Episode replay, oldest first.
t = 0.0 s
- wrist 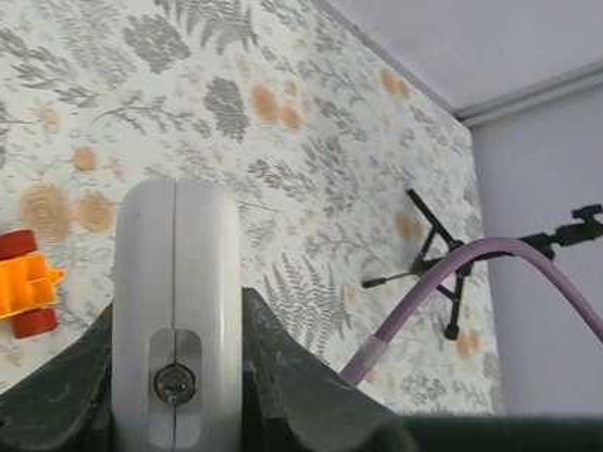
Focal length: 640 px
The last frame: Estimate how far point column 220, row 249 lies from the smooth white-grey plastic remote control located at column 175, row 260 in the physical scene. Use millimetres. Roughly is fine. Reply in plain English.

About 6 millimeters, straight-line.

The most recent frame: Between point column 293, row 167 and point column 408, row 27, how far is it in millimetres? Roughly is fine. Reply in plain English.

About 347 millimeters.

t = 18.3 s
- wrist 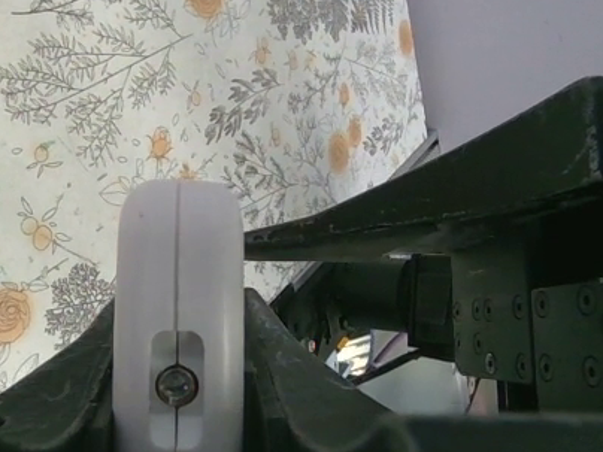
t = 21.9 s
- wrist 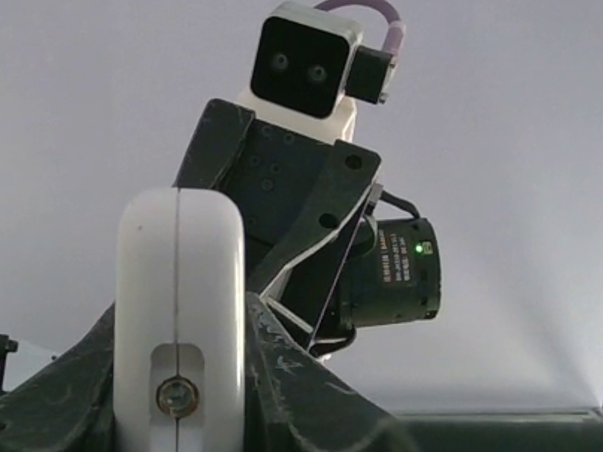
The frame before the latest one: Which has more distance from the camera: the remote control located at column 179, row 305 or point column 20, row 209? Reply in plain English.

Farther: point column 20, row 209

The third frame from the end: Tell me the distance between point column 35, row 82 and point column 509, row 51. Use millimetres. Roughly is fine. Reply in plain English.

Close to 720 millimeters.

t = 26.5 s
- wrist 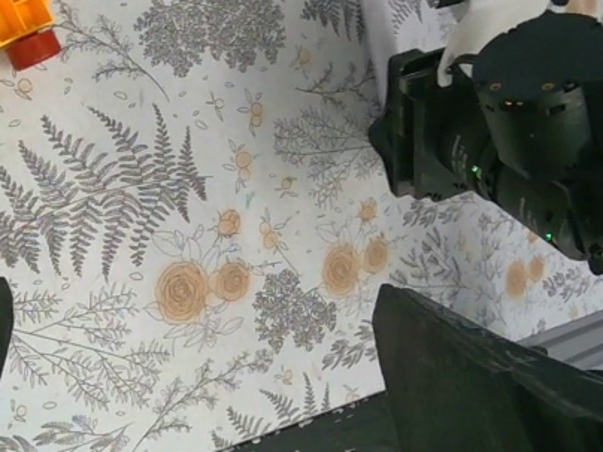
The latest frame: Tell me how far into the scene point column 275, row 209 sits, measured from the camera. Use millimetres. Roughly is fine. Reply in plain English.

Point column 275, row 209 sits about 459 millimeters away.

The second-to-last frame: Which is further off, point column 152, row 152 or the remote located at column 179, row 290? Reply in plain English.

Point column 152, row 152 is more distant.

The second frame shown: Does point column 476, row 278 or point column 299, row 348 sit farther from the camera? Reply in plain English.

My answer is point column 476, row 278.

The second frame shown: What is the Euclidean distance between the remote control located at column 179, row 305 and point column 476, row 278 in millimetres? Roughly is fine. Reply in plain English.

Roughly 141 millimeters in a straight line.

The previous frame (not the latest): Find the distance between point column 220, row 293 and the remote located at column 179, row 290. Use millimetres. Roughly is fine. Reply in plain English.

approx 5 millimeters

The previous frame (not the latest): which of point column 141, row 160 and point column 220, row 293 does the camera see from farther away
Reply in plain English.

Point column 141, row 160 is farther.

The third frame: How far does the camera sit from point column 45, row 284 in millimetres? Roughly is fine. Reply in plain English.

Somewhere near 848 millimeters.

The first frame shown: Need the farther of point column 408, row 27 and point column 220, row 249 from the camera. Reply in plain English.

Probably point column 408, row 27.

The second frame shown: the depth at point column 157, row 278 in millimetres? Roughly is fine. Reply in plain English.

Depth: 78 millimeters.

